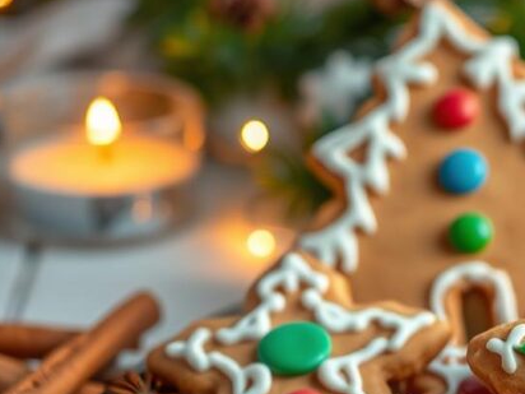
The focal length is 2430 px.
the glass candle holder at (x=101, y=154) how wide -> About 68 mm.
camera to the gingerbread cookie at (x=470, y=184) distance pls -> About 718 mm.
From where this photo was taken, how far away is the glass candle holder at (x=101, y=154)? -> About 828 mm.
